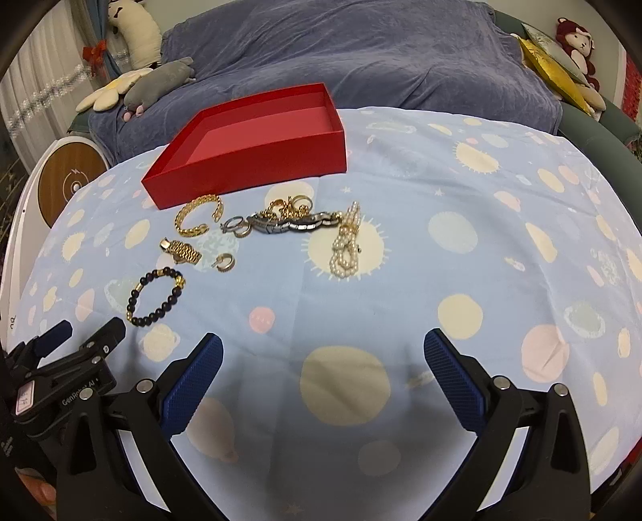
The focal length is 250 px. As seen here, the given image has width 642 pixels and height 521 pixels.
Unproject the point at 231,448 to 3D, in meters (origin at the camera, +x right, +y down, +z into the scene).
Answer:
(-0.055, 0.116, 0.111)

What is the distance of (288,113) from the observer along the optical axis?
0.389m

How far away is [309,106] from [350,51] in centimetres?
77.0

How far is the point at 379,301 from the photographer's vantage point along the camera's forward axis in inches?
6.42

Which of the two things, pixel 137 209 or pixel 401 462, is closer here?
pixel 401 462

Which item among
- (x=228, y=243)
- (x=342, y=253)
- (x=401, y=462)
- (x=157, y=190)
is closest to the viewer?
(x=401, y=462)

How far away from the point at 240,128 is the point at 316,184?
246 millimetres

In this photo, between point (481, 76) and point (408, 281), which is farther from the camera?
point (481, 76)

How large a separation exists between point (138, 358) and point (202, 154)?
12.40 inches

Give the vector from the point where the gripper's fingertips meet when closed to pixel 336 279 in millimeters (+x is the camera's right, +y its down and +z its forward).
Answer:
(10, -22, 49)

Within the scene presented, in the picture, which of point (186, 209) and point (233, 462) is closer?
point (233, 462)

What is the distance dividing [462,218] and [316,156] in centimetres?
15.4

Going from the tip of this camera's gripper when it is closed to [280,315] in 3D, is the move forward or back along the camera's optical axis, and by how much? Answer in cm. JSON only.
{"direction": "forward", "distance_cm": 3.6}

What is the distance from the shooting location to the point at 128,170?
1.261 ft

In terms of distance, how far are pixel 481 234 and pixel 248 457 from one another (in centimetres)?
24.5

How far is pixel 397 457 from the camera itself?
10.1 centimetres

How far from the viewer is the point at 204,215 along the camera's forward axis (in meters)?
0.243

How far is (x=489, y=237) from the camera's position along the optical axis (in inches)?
7.18

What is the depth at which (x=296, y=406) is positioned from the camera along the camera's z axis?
0.127m

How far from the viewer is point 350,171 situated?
0.839 ft

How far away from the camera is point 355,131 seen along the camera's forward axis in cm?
30.3

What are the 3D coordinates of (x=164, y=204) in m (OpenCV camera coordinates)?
(-0.195, -0.069, 0.258)

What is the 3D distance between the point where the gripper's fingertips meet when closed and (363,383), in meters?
0.044

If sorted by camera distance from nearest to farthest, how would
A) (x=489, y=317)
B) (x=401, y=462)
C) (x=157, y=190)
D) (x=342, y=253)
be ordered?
(x=401, y=462) → (x=489, y=317) → (x=342, y=253) → (x=157, y=190)

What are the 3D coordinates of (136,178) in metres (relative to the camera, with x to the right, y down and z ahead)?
(-0.343, -0.151, 0.346)

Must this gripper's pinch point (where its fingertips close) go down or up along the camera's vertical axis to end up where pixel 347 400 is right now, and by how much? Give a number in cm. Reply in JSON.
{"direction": "down", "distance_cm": 4.5}

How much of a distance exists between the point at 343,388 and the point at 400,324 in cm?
5.5
